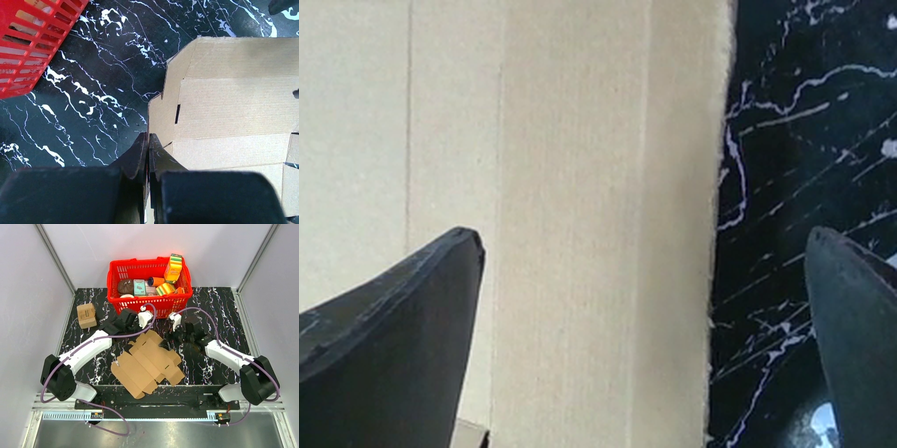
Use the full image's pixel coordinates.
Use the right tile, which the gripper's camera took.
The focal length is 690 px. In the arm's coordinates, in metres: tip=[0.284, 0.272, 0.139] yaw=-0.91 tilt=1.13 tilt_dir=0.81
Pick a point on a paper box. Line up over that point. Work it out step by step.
Paper box: at (435, 134)
Where the gripper would land: (686, 262)
Gap right in the picture ≈ -0.119 m
Gap up in the picture ≈ 0.061 m
Picture right, in the arm's axes = (cos(yaw), sin(yaw)) = (cos(-0.91), sin(-0.91)) = (0.614, -0.790)
Picture up, in the arm's axes = (-sin(yaw), cos(yaw)) = (0.790, 0.614)
Move = gap right * picture right + gap up * picture up = -0.119 * (0.614, -0.790) + 0.061 * (0.790, 0.614) = (-0.025, 0.131) m
New position = tip + move = (0.284, 0.272) + (-0.025, 0.131) = (0.259, 0.403) m
Distance to move = sqrt((-0.025)^2 + 0.131^2) = 0.133 m
Lined up before moving (within 0.02 m)? 0.133 >= 0.02, so no
